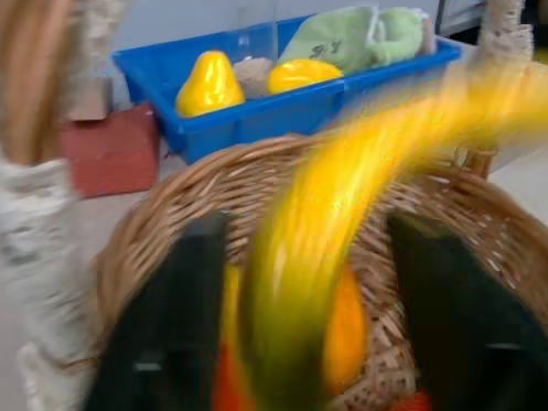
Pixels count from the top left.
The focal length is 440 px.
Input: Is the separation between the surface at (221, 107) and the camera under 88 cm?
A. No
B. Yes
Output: B. Yes
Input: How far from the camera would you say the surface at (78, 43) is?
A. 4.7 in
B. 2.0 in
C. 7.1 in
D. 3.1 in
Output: D. 3.1 in
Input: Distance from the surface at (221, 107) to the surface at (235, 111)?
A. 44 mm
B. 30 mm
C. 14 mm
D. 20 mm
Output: A. 44 mm
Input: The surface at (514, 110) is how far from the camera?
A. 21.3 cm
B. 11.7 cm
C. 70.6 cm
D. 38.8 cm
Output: B. 11.7 cm
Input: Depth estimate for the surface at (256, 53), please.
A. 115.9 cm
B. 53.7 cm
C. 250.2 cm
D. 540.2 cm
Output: B. 53.7 cm
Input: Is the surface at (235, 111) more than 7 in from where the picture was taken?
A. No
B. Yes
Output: B. Yes
